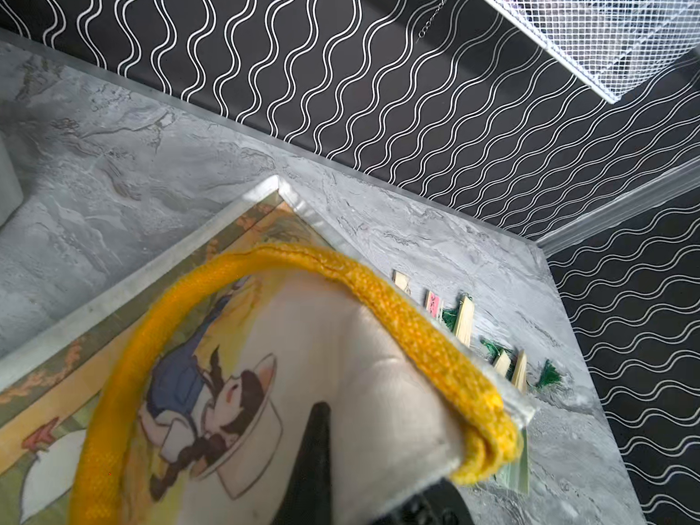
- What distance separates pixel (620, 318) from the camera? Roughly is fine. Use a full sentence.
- In camera coordinates, pixel (620, 318) has a depth of 672 mm.
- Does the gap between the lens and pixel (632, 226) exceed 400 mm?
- yes
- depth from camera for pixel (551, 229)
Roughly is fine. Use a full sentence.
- Seen from the camera, pixel (551, 229) lies at a depth of 783 mm.
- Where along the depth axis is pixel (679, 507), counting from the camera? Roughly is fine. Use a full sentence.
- The distance from the camera to pixel (679, 507) comes out to 557 mm.
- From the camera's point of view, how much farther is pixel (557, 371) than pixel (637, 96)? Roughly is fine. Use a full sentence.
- Measured from the camera, pixel (557, 371) sits behind pixel (637, 96) by 123 mm.
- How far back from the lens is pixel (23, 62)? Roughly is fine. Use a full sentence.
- The range from the camera to pixel (23, 62) is 320 mm.
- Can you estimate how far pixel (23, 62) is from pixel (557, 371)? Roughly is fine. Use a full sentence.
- The distance of pixel (557, 371) from pixel (23, 62) is about 913 mm.
